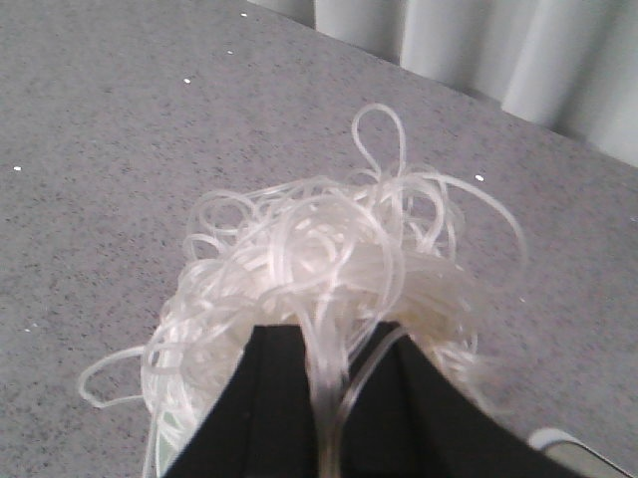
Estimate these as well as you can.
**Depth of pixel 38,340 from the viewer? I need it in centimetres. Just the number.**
39.6

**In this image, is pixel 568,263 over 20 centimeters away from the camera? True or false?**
true

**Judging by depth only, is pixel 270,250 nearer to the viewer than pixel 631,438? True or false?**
true

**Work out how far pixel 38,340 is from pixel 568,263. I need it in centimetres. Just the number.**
44.4

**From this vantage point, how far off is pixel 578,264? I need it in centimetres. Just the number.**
42.4

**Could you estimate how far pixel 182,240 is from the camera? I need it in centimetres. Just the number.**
45.1

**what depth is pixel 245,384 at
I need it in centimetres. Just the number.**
8.8

